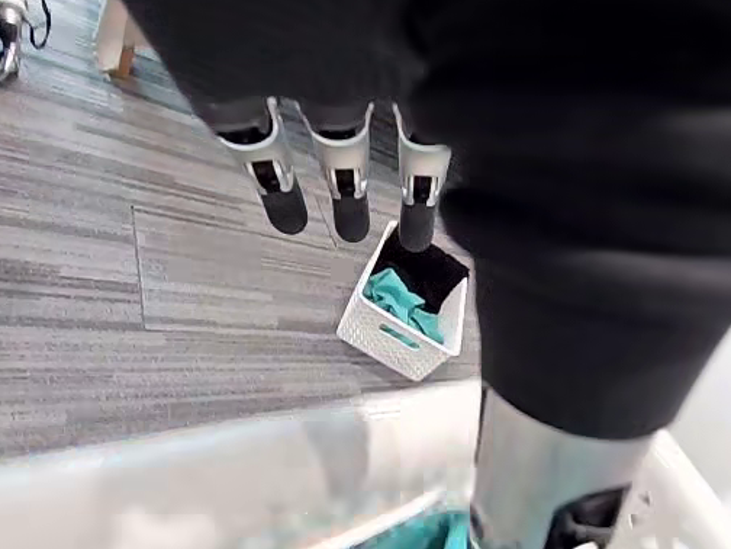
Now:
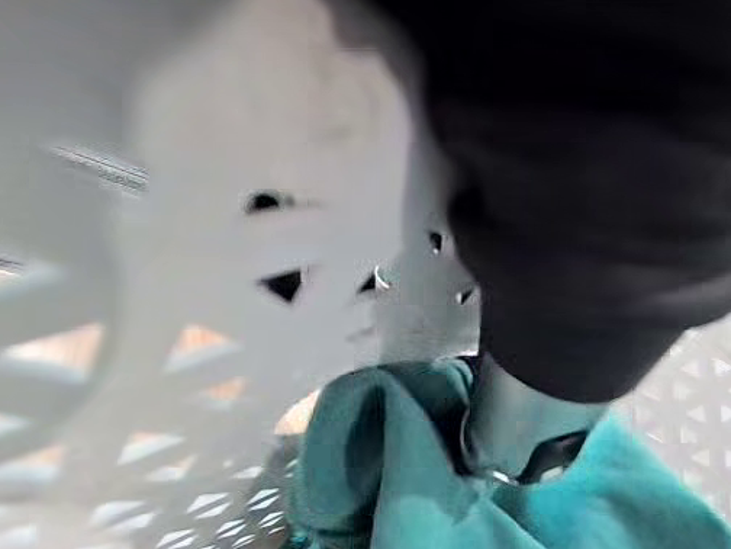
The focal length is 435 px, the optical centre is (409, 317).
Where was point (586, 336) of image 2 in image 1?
on the gripper
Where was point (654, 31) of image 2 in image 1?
on the gripper
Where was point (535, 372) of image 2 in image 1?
on the gripper
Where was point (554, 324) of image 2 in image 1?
on the gripper
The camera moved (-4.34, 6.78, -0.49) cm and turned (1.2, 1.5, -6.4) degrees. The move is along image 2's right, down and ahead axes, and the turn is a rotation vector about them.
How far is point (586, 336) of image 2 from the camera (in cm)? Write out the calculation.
Match in image 1: it moves with the camera, so can't triangulate
Estimated depth ~ 7.1 cm
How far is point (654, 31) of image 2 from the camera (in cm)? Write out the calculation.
Match in image 1: it moves with the camera, so can't triangulate
Estimated depth ~ 3.9 cm
